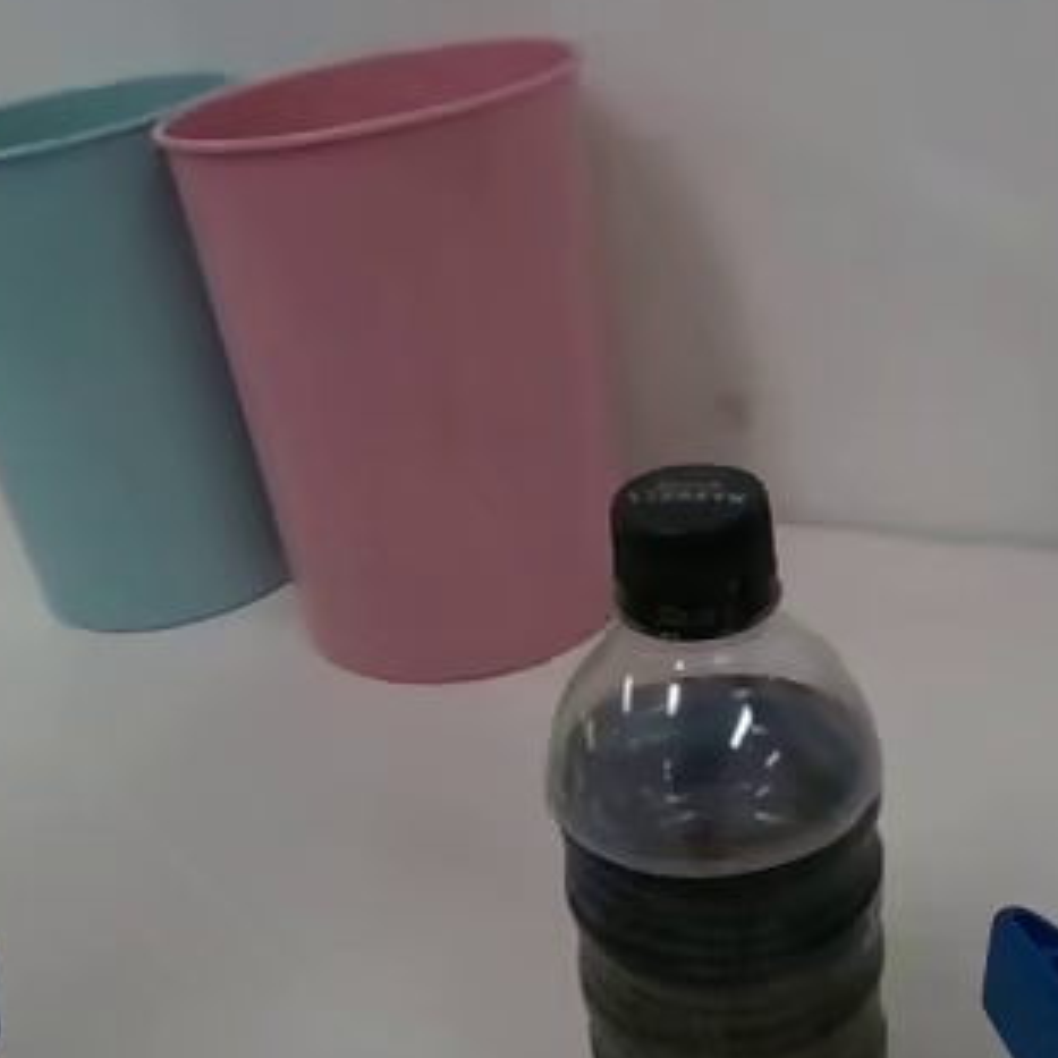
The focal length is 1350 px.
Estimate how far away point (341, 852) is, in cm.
45.8
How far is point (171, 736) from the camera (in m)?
0.538
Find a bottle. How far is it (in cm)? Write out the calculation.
Pixel: (729, 950)
Edge pixels: (567, 861), (884, 855)
Size in pixels = sqrt((884 - 567)^2 + (861 - 855)^2) = 317 px
Actual size: about 6.5 cm
Depth = focal length * actual size / size in pixels = 1350 * 6.5 / 317 = 27.7 cm
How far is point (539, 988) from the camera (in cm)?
39.1
